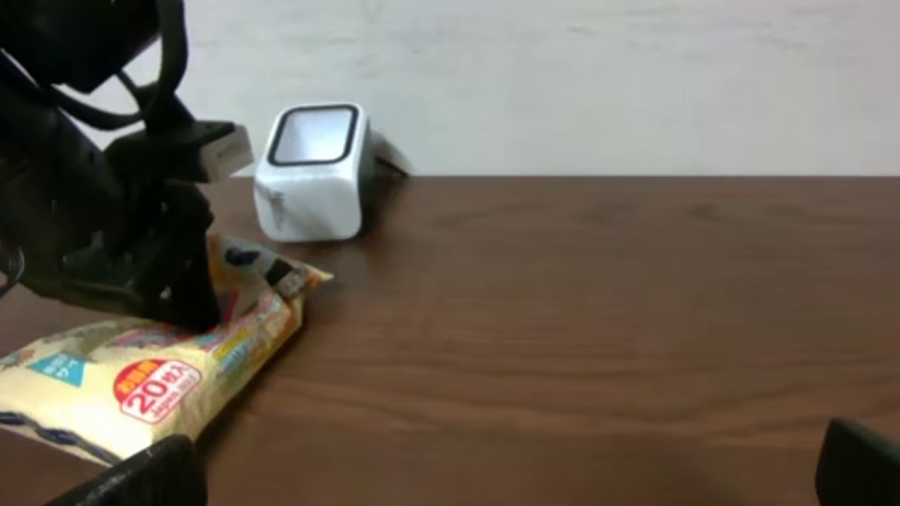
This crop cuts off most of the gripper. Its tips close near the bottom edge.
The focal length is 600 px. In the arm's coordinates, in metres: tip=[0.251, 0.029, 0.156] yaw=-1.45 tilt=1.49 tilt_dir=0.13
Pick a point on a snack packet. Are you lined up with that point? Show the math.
Snack packet: pixel (119, 382)
Where the gripper would land if it went straight down: below the picture
Error right in the picture: about -0.202 m
Error up in the picture: about 0.171 m
Picture right, in the arm's axes = (cos(yaw), sin(yaw)) = (cos(-1.45), sin(-1.45)) = (0.121, -0.993)
Picture up, in the arm's axes = (-sin(yaw), cos(yaw)) = (0.993, 0.121)
Move = error right * picture right + error up * picture up = -0.202 * (0.121, -0.993) + 0.171 * (0.993, 0.121) = (0.145, 0.221) m
Goal = tip + move = (0.251, 0.029) + (0.145, 0.221) = (0.396, 0.250) m
Length of the move = sqrt(0.145^2 + 0.221^2) = 0.264 m
Lined up (within 0.02 m)? 0.264 >= 0.02, so no
